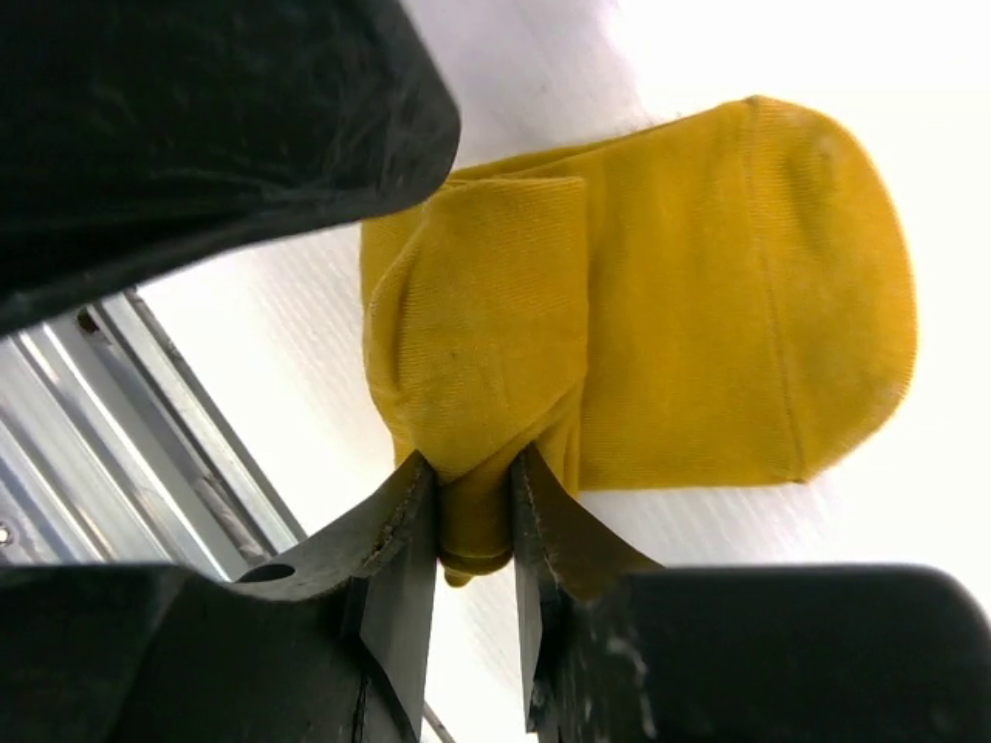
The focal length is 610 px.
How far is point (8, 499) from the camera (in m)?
0.23
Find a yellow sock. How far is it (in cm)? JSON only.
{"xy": [672, 305], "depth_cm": 13.0}
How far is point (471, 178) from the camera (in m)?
0.14
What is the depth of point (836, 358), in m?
0.12
